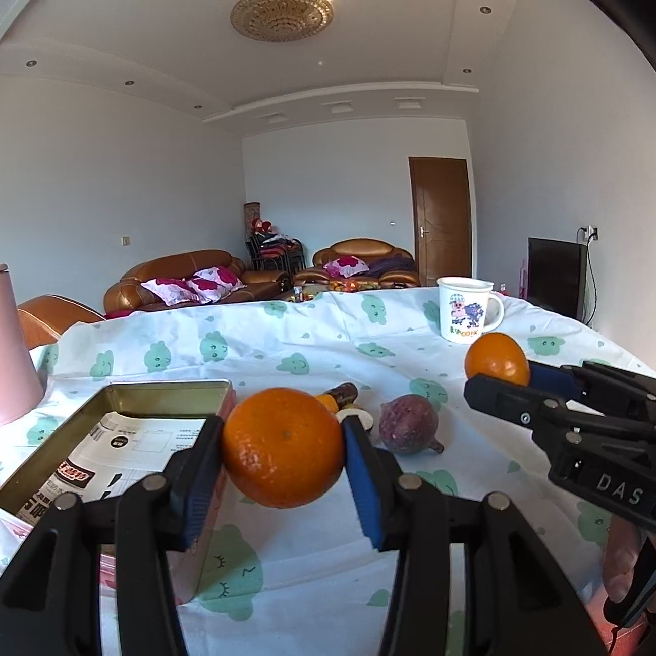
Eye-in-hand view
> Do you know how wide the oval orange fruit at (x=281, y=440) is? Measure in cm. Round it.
Approximately 4 centimetres.
